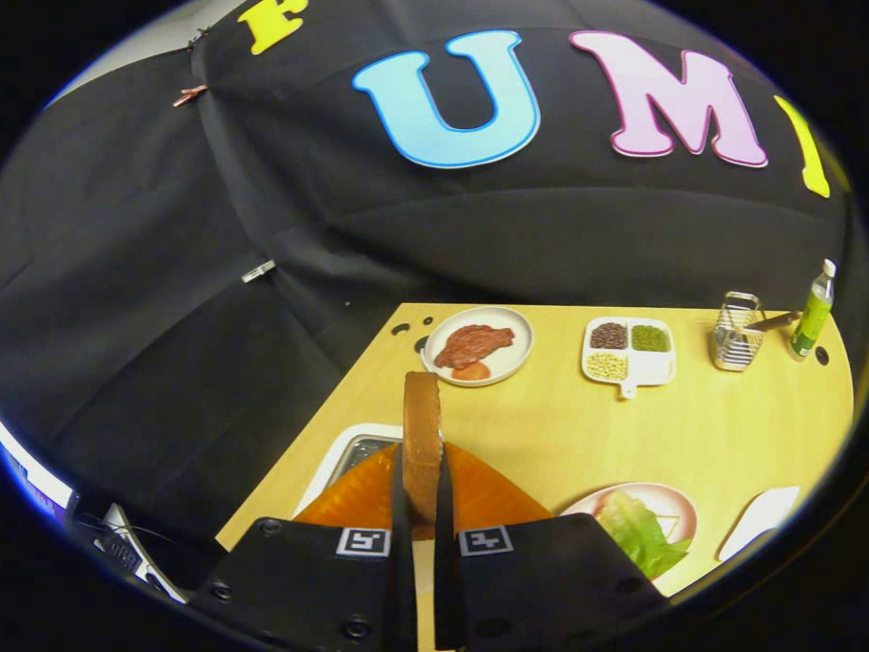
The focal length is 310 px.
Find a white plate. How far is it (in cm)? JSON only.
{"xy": [495, 315], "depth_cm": 63.5}
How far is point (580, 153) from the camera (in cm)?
41.9
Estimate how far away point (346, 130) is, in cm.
54.0
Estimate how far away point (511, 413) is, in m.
0.442
